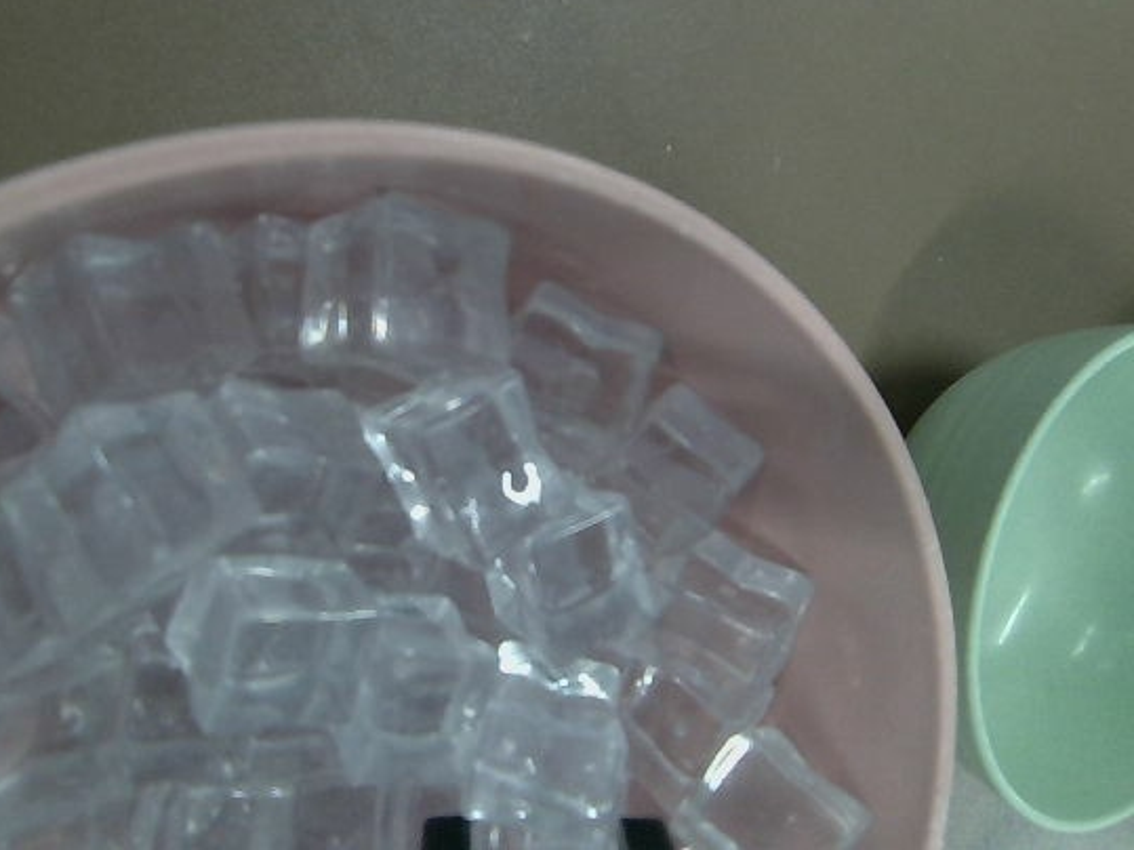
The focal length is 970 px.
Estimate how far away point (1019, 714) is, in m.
0.289
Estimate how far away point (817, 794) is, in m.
0.172
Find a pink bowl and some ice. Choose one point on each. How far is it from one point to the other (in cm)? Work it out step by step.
Pink bowl: at (836, 508), depth ≈ 16.2 cm
Ice: at (583, 360), depth ≈ 16.0 cm
Gap across the image ≈ 4.9 cm
Depth gap = 16.2 − 16.0 = 0.2 cm
Total distance = √(gap across the image² + depth gap²) = √(4.9² + 0.2²) = 4.9 cm
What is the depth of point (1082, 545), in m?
0.308
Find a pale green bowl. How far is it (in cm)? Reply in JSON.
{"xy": [1023, 451], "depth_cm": 22.3}
